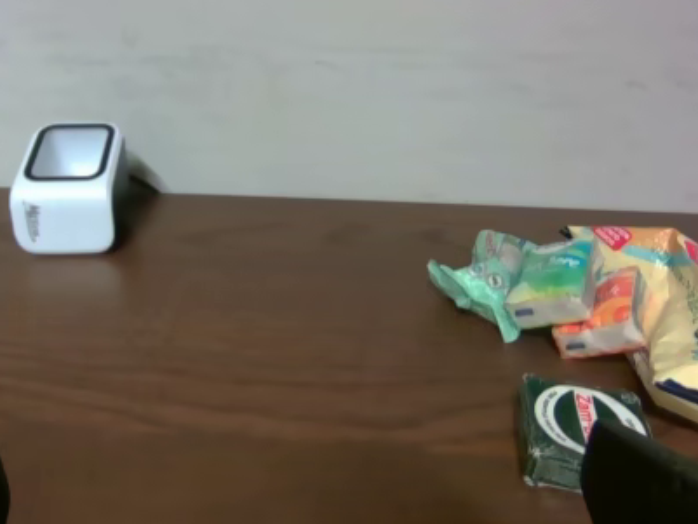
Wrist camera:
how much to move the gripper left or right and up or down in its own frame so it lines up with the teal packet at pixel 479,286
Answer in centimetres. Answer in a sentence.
It's 14.4 centimetres right and 10.9 centimetres down in the gripper's frame.
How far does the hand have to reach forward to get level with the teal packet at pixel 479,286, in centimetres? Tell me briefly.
About 30.8 centimetres.
